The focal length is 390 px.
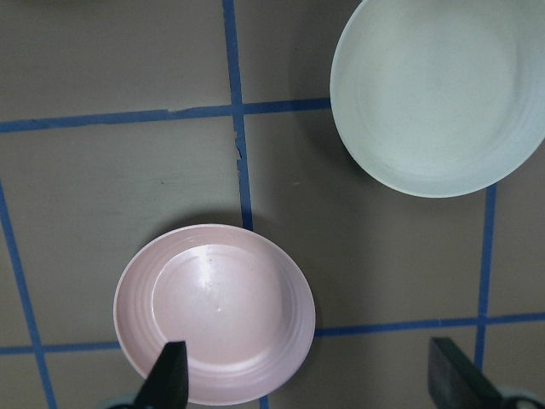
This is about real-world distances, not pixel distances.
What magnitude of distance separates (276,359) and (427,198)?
0.230 meters

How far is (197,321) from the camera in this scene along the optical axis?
42.6 cm

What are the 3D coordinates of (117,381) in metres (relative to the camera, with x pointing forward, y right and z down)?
(0.451, -0.179, 0.200)

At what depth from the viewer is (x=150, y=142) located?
377 millimetres

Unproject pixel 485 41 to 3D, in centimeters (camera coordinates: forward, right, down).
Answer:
(34.7, 18.6, -14.5)

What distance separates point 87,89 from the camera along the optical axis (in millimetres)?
363

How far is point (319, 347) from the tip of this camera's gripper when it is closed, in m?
0.298

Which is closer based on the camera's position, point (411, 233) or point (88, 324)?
point (411, 233)

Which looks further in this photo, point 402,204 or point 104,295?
point 104,295

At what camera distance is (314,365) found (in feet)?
1.461

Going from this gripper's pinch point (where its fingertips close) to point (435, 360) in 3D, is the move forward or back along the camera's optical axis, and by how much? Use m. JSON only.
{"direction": "back", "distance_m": 0.019}

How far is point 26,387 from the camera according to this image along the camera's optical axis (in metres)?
0.452

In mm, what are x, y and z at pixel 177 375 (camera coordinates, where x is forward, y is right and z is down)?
(132, -33, 57)

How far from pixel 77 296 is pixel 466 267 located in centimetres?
41.2

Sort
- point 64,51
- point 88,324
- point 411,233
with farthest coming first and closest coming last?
point 88,324 → point 411,233 → point 64,51

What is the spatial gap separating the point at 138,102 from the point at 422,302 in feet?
1.156

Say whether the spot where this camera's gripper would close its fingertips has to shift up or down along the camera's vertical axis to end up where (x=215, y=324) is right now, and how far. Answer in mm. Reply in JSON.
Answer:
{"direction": "down", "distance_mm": 70}

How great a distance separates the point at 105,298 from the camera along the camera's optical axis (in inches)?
16.64

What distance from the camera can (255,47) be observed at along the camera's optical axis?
355 mm

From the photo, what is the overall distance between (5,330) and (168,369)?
0.413 m

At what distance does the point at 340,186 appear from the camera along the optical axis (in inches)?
15.29

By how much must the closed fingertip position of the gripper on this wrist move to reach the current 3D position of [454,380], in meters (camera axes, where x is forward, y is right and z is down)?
(-0.035, 0.045, -0.002)

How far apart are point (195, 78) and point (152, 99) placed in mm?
44

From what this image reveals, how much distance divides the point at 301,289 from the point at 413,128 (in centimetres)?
19.2

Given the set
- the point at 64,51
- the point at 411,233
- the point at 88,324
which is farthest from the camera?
the point at 88,324

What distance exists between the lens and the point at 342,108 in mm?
353

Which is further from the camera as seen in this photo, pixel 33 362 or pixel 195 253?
pixel 33 362
